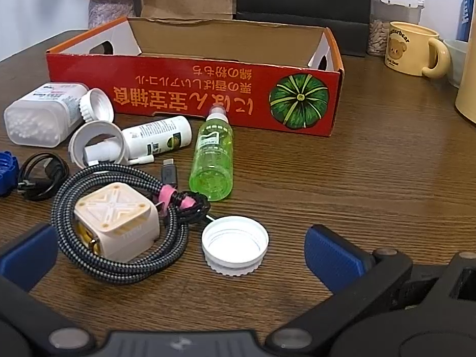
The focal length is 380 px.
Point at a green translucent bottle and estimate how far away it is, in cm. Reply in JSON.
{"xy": [211, 159], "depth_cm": 28.0}
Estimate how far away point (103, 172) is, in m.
0.262
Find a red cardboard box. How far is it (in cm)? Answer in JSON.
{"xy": [196, 86], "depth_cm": 38.4}
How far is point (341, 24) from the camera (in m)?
0.638
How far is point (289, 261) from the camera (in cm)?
22.6
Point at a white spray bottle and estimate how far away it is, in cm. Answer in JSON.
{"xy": [156, 138], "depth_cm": 33.1}
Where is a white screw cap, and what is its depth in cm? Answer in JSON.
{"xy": [235, 245], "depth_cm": 22.2}
